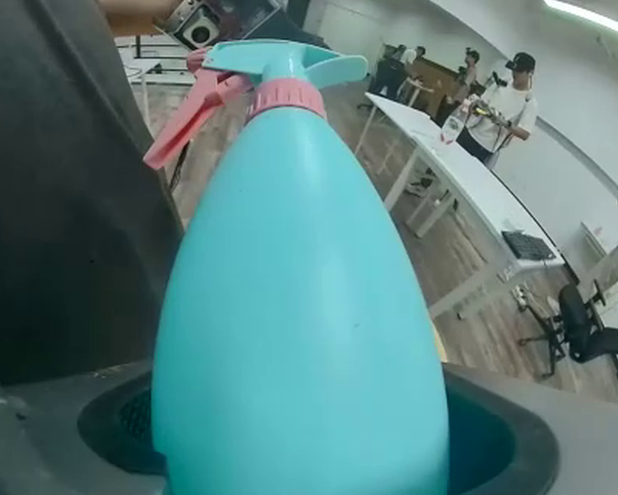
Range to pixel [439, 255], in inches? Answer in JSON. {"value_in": 79.2}
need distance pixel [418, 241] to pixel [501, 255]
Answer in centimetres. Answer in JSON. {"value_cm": 125.2}
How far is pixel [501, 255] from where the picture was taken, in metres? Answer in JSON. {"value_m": 0.817}
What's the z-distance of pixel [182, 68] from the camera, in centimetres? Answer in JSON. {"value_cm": 283.1}
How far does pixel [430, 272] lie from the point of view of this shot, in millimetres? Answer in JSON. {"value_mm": 1836}
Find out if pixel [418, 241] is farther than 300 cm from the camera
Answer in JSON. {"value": false}
